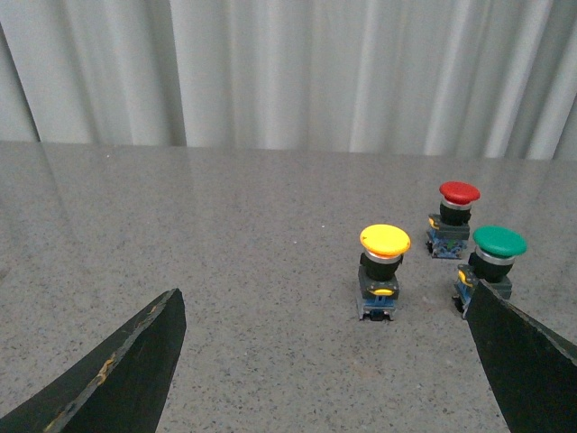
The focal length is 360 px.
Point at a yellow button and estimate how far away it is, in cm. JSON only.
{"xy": [383, 239], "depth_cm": 27.7}
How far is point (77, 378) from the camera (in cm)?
6.6
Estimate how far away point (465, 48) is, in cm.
58.9
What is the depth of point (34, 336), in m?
0.284
